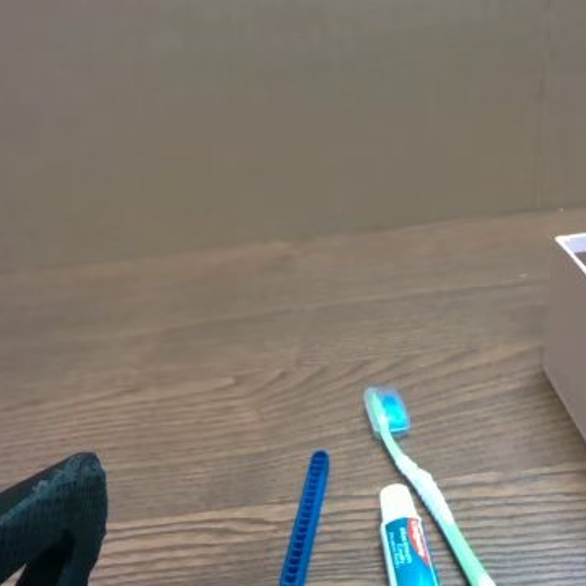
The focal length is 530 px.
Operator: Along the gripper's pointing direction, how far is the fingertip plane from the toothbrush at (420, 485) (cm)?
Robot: 13.9
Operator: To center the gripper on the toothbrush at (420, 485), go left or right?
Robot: right
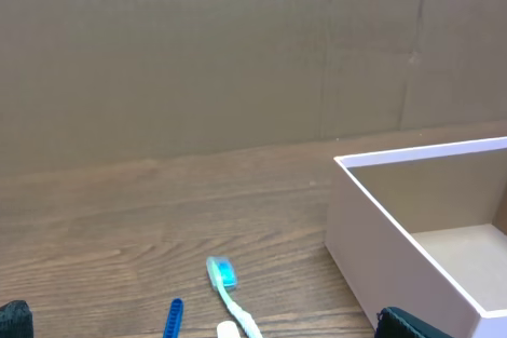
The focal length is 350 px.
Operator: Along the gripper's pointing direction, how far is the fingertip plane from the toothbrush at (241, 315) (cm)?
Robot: 14.5
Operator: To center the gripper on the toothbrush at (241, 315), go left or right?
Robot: right
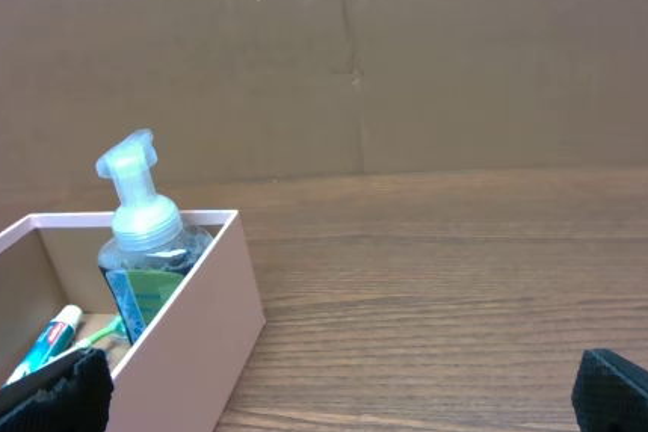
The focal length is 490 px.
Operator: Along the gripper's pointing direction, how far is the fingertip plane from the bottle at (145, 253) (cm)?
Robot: 19.7
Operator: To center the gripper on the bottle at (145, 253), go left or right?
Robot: left
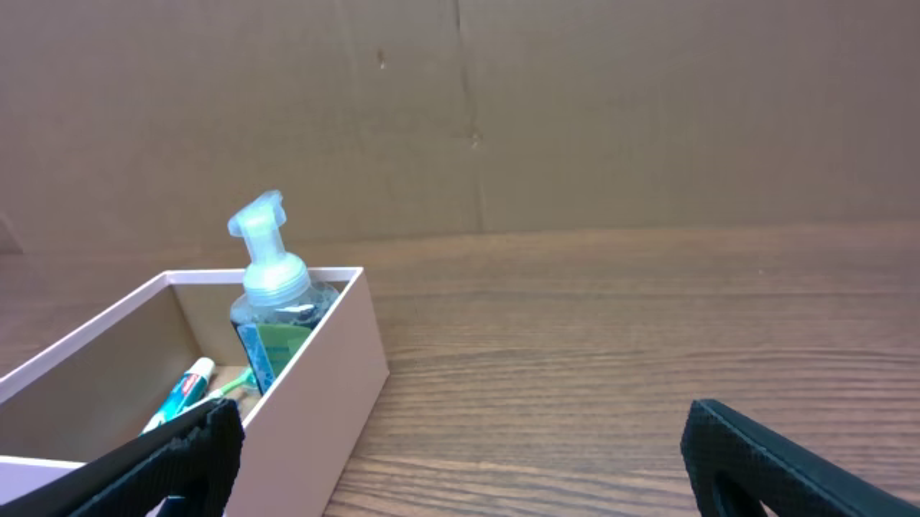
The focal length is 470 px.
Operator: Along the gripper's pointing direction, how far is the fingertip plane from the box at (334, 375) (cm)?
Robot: 17.4
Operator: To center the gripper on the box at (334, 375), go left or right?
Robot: left
